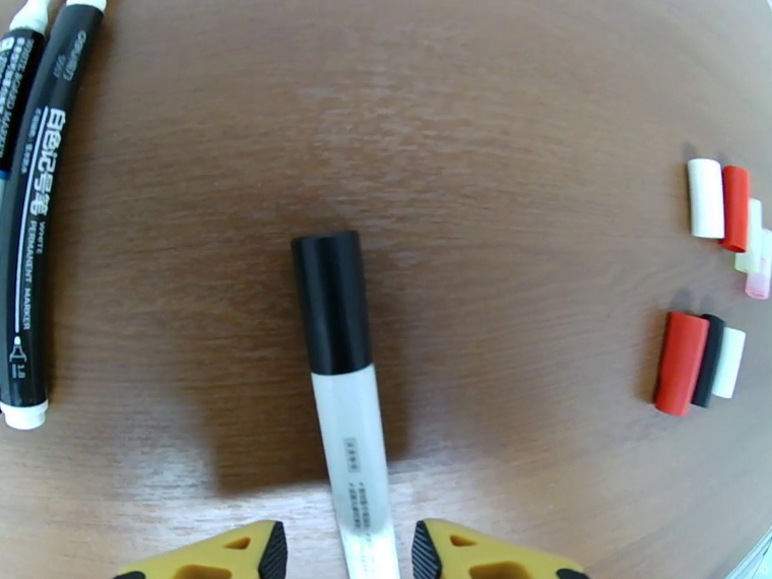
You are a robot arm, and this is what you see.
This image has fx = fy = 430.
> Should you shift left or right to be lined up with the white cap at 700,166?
Right.
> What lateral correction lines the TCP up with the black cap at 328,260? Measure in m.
0.008 metres to the left.
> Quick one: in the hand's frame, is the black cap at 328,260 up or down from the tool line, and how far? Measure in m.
0.055 metres up.
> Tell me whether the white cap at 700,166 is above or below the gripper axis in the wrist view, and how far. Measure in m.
0.086 metres up.
